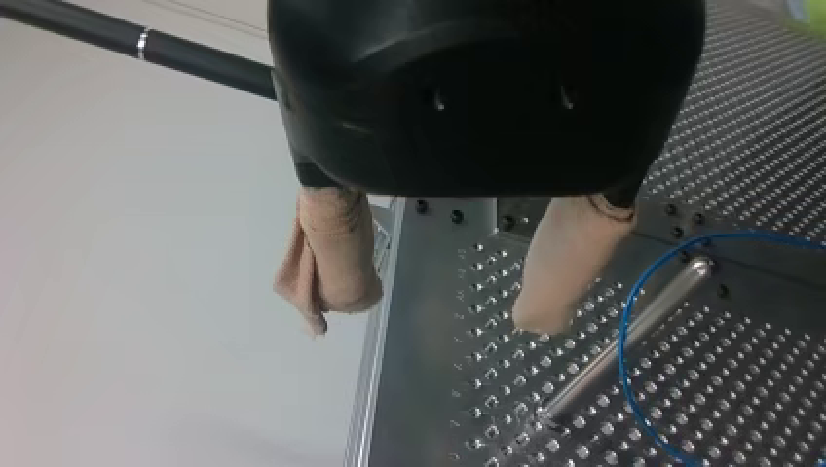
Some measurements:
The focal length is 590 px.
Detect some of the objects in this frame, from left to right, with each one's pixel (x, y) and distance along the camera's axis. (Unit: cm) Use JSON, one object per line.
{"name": "black pole", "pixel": [199, 69], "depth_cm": 54.9}
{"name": "silver metal handle", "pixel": [563, 403], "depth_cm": 35.4}

